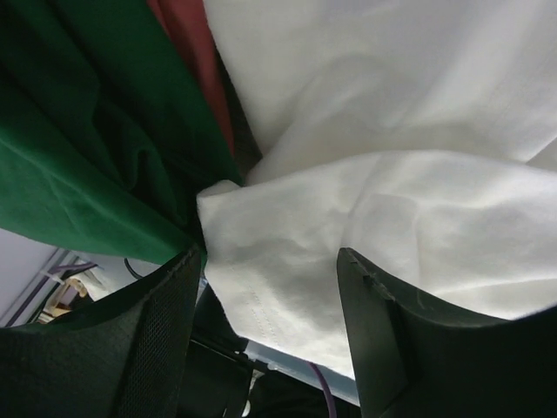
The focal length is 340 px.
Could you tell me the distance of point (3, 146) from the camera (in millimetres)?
122

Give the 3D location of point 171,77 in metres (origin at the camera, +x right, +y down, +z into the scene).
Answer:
(-0.039, -0.048, 0.122)

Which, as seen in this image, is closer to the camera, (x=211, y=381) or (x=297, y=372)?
(x=211, y=381)

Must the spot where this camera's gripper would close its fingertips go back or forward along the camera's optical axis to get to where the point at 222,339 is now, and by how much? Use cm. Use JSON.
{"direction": "forward", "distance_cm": 16.3}

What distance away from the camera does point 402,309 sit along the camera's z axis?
3.08 inches

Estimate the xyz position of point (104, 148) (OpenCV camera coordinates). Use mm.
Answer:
(-59, -21, 114)

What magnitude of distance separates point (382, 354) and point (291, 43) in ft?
0.330

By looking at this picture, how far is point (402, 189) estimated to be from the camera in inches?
5.15

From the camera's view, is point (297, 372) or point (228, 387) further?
point (297, 372)

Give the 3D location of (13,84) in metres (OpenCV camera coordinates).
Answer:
(-0.077, -0.037, 0.098)

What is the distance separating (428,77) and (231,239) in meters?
0.095

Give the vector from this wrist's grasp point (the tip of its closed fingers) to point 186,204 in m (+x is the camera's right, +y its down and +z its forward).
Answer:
(-0.037, -0.021, 0.001)

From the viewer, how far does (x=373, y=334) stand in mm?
97

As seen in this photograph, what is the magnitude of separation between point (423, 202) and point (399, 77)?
0.160 feet

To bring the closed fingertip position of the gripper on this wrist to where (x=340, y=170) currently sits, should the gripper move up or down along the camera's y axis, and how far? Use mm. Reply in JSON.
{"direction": "up", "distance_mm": 33}

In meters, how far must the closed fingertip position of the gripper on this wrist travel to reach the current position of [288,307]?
0.026

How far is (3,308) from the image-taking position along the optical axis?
490 millimetres

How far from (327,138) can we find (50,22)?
9.5 cm

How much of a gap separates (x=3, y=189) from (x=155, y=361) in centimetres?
10.5

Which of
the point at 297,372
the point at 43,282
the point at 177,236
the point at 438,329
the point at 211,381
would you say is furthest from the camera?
the point at 297,372

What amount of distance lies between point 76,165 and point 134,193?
25mm

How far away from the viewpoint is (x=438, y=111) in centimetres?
11.5

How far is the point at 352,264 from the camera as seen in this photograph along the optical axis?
12.2 cm

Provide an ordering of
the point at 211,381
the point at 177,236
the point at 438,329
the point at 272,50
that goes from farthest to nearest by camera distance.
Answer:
1. the point at 211,381
2. the point at 177,236
3. the point at 272,50
4. the point at 438,329

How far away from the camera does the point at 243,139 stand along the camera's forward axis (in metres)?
0.183

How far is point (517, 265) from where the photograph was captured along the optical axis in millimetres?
135

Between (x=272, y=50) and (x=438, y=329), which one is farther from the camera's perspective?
(x=272, y=50)
